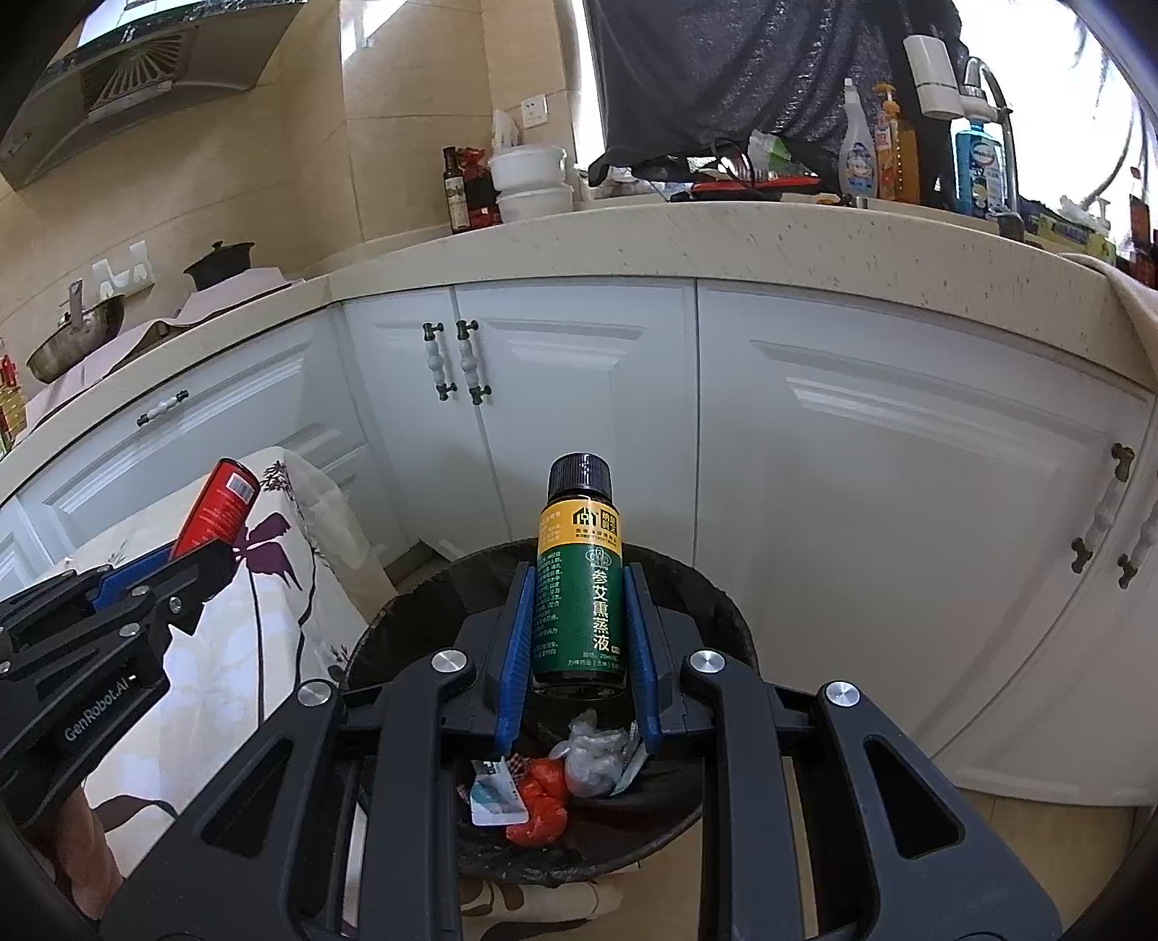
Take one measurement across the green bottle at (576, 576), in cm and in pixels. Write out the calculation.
Actual size ≈ 2.2 cm
Edges: (536, 576), (622, 576)
Apparent size = 622 - 536 = 86 px
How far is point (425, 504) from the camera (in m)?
0.948
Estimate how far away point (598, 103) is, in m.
0.861
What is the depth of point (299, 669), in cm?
19.7
